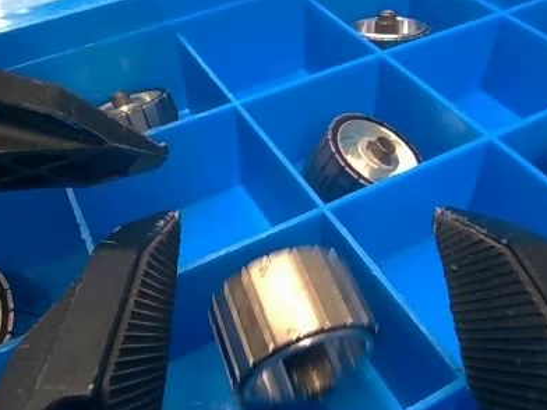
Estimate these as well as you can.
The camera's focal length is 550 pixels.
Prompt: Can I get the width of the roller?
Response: roughly 3.7 centimeters

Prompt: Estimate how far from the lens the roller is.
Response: roughly 12.4 centimeters

